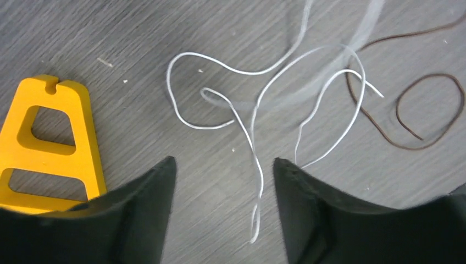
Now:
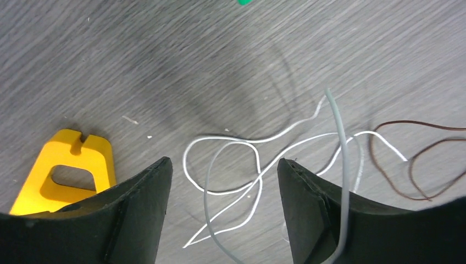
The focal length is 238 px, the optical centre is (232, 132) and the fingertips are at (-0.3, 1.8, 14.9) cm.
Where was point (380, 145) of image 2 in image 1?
[360, 84]
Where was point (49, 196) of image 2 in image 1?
[27, 144]
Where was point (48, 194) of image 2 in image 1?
[26, 141]
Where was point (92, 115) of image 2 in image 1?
[68, 58]
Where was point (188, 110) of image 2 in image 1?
[160, 50]
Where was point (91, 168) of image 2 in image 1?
[67, 110]
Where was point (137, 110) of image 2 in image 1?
[111, 51]
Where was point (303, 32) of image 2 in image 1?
out of view
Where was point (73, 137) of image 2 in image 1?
[49, 79]
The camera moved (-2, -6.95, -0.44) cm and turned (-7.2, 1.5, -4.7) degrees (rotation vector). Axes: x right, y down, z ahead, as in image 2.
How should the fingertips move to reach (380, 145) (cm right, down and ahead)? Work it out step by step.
In image 1: (360, 84)
Lens distortion: small
Without the rotation = (360, 84) rotated by (7.2, -1.5, 4.7) degrees = (361, 64)
Parallax in y = 64 - 145 = -81 px
Pixels from centre = 64 - 132 = -68 px
Depth = (focal length * move down - pixels from centre * move ahead) / parallax = (238 * (-6.95) - (-68) * (-0.44)) / (-81) = (-1654.1 - 29.92) / (-81) = -1684.02 / (-81) = 20.8 cm
Right of the camera = (x - centre x) * depth / focal length = (380 - 232) * 20.8 / 238 = 12.9 cm
Down from the camera = (y - centre y) * depth / focal length = (145 - 132) * 20.8 / 238 = 1.1 cm
Offset = (right, down, depth) - fingertips = (12.9, 1.1, 20.8) - (-0.3, 1.8, 14.9) = (13.2, -0.7, 5.9) cm
Between the fingers? no
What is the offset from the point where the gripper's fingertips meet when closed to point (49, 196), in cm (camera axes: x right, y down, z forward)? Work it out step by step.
In image 1: (27, 144)
Lens distortion: small
Without the rotation = (27, 144) rotated by (7.2, -1.5, 4.7) degrees = (16, 96)
Parallax in y = 96 - 196 = -100 px
Pixels from centre = 96 - 132 = -36 px
Depth = (focal length * move down - pixels from centre * move ahead) / parallax = (238 * (-6.95) - (-36) * (-0.44)) / (-100) = (-1654.1 - 15.84) / (-100) = -1669.94 / (-100) = 16.7 cm
Right of the camera ≈ -13.0 cm
Down from the camera ≈ 4.5 cm
Offset = (right, down, depth) - fingertips = (-13.0, 4.5, 16.7) - (-0.3, 1.8, 14.9) = (-12.7, 2.7, 1.8) cm
Between the fingers? no
